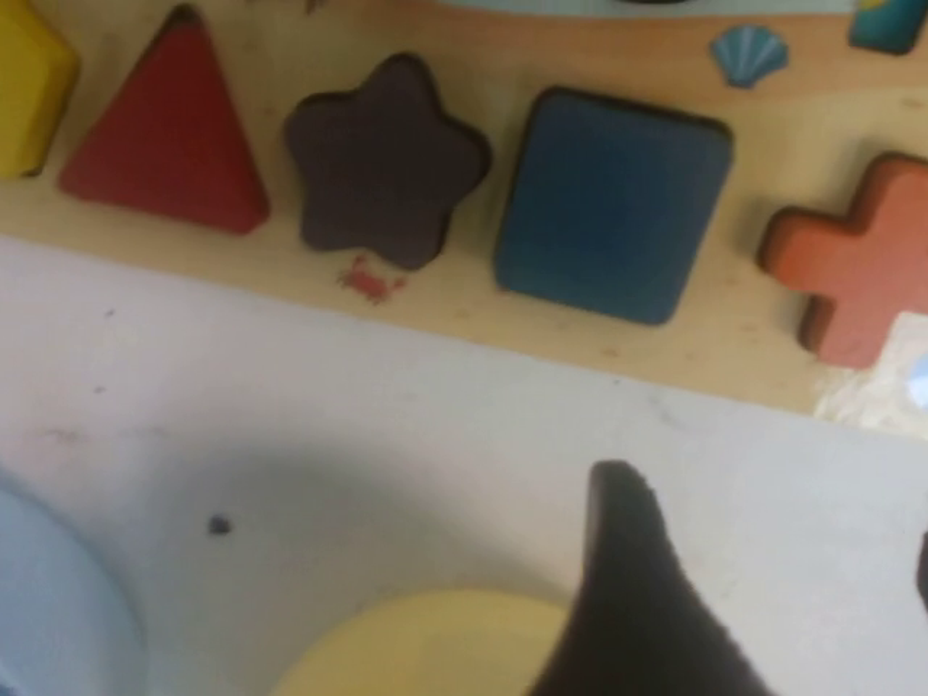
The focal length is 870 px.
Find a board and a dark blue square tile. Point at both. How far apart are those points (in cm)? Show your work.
Board: at (609, 350), depth ≈ 16.7 cm
Dark blue square tile: at (609, 203), depth ≈ 14.9 cm
Offset in the image plane ≈ 2.5 cm
Depth offset = 16.7 − 14.9 = 1.8 cm
Straight-line distance = √(offset in the image plane² + depth offset²) = √(2.5² + 1.8²) = 3.1 cm
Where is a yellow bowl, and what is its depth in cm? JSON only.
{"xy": [422, 644], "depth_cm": 19.4}
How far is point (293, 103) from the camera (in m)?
0.155
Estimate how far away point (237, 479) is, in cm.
19.1
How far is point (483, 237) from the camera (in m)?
0.160
